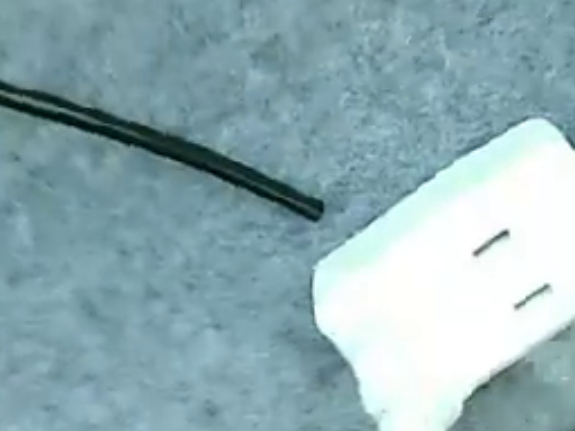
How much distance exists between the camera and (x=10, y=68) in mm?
168

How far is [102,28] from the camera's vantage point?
0.541 feet

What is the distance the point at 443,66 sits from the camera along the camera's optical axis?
0.551 ft

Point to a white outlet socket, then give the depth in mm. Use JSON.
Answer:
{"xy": [477, 281], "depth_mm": 159}

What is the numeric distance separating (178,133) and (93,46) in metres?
0.019

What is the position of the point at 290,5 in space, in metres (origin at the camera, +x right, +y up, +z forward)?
(0.001, 0.032, 0.164)

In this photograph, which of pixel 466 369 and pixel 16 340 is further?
pixel 16 340

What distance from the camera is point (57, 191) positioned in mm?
176

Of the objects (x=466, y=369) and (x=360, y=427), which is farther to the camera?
(x=360, y=427)

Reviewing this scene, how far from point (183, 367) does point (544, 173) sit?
0.076 meters

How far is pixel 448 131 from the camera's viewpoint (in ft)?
0.565

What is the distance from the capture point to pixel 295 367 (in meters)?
0.190

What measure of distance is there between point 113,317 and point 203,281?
18mm

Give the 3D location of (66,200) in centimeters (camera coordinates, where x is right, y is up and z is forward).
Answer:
(-3.8, 0.2, 17.7)

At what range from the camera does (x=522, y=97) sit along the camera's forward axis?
17.0 centimetres

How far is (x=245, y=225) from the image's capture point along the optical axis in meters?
0.179

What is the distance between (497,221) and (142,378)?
0.075 m
